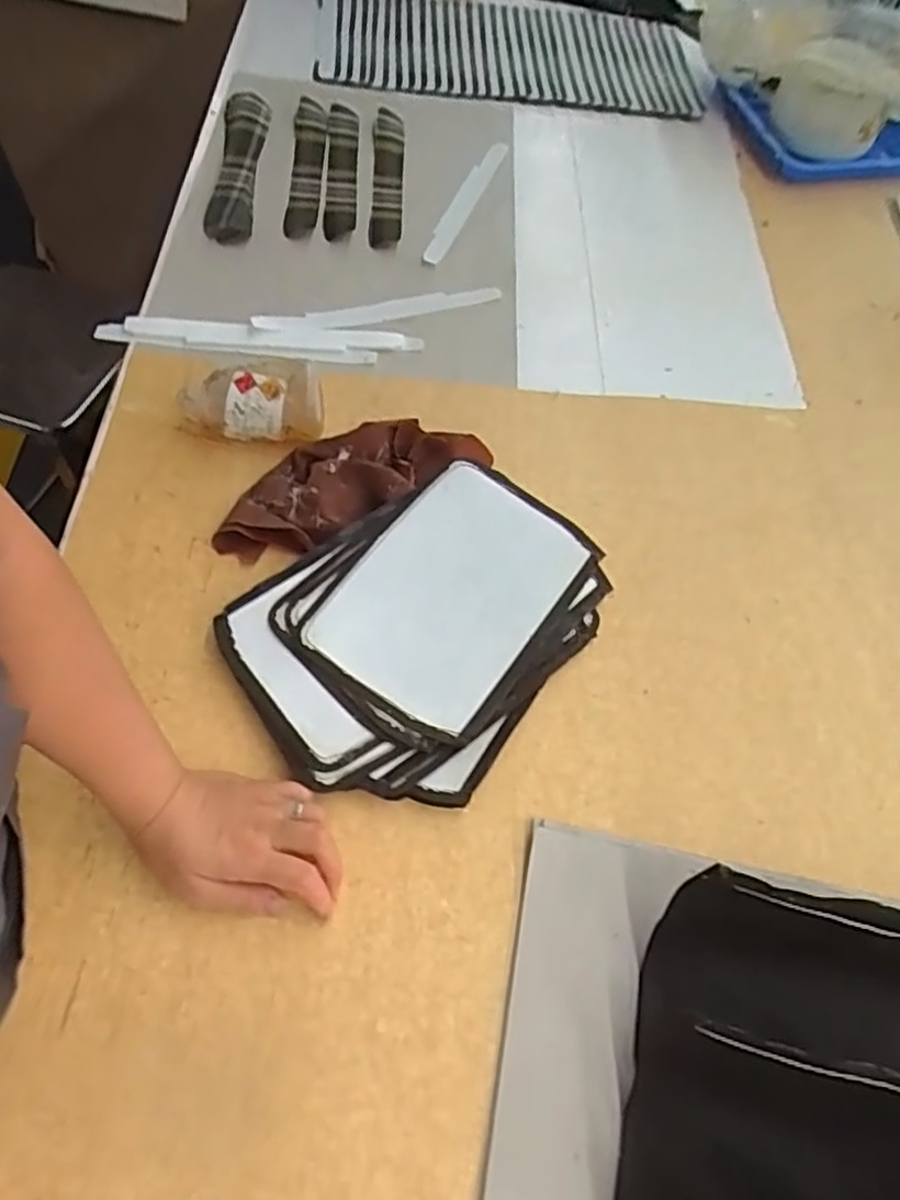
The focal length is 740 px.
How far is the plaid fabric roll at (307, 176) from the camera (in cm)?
86.1
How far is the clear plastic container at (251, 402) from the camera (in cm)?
63.5
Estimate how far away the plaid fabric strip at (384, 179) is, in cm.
88.6
